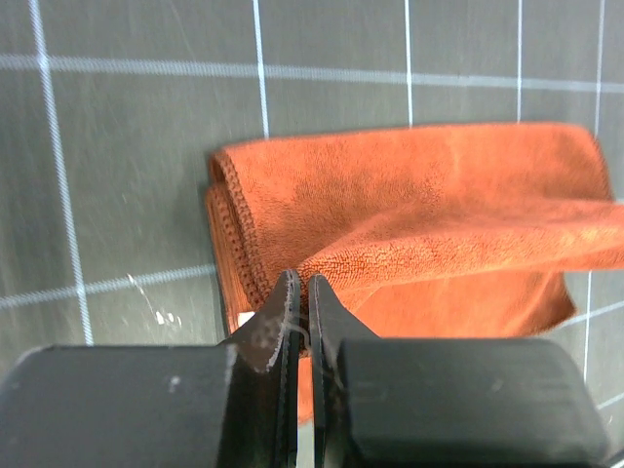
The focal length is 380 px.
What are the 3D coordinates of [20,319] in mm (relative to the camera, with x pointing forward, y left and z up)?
(180, 139, -40)

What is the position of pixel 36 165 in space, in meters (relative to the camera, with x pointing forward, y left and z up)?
(0.176, 0.129, 0.033)

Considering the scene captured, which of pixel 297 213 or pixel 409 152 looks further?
pixel 409 152

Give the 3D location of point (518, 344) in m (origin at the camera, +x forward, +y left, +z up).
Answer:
(0.034, -0.019, -0.010)

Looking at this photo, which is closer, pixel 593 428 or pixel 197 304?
pixel 593 428

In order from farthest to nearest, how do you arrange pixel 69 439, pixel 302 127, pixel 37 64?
pixel 302 127 > pixel 37 64 > pixel 69 439

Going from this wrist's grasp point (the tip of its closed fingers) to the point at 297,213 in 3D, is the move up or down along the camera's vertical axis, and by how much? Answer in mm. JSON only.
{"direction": "up", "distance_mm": 31}

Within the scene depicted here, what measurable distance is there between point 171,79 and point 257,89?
0.152 feet

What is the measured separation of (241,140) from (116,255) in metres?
0.090

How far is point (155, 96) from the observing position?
0.637 ft

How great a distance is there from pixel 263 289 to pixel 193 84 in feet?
0.378

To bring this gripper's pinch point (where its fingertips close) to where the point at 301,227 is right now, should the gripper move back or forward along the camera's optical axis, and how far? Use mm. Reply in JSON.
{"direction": "forward", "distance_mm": 55}

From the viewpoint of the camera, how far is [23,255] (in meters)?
0.178

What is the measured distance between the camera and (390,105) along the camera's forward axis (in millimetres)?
253

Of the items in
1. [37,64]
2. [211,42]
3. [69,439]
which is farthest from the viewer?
[211,42]

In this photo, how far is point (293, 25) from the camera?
0.723ft

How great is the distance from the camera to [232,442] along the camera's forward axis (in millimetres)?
37

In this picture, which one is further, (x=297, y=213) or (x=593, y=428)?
(x=297, y=213)

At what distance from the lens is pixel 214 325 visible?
0.722 feet

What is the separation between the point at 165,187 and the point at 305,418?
0.162 m

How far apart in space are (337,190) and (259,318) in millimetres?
135

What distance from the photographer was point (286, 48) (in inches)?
8.66

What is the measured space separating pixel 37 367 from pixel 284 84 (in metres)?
0.214

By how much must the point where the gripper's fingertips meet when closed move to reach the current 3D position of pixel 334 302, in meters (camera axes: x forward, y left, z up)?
(-0.039, -0.010, -0.001)

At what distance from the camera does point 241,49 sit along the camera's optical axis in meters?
0.209

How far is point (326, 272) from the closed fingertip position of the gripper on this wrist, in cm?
1.0

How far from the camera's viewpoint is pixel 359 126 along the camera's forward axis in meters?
0.245
